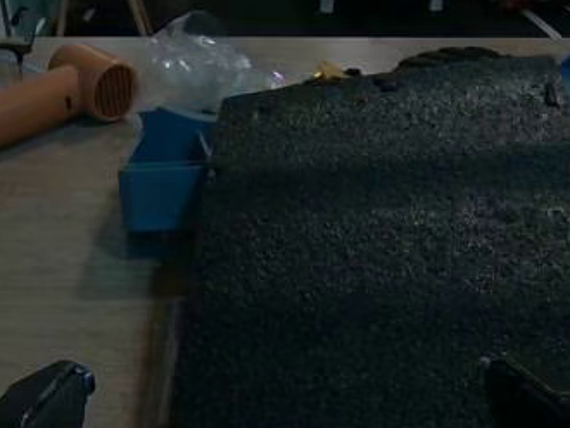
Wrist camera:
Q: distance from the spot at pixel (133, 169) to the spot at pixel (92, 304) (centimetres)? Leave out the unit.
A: 6.1
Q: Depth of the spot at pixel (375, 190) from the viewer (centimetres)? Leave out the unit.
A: 25.8
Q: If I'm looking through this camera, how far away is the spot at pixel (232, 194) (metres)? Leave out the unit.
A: 0.269
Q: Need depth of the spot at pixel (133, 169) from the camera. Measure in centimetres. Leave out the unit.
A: 29.9
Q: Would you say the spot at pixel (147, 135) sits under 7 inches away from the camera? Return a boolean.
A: False
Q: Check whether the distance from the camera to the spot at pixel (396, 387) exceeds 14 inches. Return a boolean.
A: False
